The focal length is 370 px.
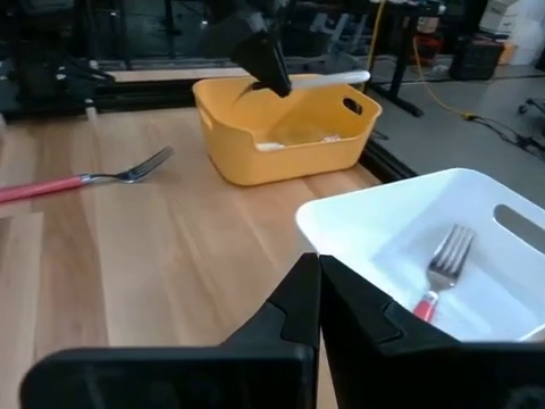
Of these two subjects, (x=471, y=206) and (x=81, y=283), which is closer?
(x=81, y=283)

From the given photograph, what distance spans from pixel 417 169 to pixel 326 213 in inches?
84.79

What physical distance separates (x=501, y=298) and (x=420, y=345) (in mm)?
309

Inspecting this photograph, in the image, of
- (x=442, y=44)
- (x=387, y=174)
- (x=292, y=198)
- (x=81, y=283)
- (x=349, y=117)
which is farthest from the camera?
(x=442, y=44)

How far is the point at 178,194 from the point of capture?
0.39m

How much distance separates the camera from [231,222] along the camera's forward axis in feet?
1.19

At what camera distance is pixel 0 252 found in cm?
30.7

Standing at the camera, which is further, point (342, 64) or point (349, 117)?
point (342, 64)

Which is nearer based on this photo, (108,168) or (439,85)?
(108,168)

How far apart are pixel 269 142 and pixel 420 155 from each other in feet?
7.02

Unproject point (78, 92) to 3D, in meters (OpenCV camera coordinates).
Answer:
(-0.267, -0.155, 0.518)

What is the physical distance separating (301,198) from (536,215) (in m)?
0.22

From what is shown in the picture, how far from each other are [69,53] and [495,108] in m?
3.65

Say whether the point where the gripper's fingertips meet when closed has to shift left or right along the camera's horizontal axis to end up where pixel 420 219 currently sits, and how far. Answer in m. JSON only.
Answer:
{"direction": "right", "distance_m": 0.120}

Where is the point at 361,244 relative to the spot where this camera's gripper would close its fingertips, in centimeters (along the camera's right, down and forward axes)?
(6.2, 1.6, 20.6)

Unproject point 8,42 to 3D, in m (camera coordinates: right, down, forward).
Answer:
(-0.314, -0.193, 0.449)

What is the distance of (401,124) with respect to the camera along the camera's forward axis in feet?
9.13

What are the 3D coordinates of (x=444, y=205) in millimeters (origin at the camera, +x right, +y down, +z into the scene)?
(157, 0, 330)

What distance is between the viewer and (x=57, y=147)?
0.45 metres

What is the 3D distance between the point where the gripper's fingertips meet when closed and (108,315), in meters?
0.22

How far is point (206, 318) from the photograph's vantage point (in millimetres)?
272

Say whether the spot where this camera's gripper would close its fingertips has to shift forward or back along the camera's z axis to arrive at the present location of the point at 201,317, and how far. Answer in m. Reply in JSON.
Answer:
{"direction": "forward", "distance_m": 0.163}

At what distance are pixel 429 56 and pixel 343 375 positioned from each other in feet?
14.31

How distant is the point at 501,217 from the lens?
1.038 ft

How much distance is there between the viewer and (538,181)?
7.358 ft

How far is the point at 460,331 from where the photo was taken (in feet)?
0.91

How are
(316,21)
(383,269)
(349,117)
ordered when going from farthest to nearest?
(316,21) > (349,117) > (383,269)
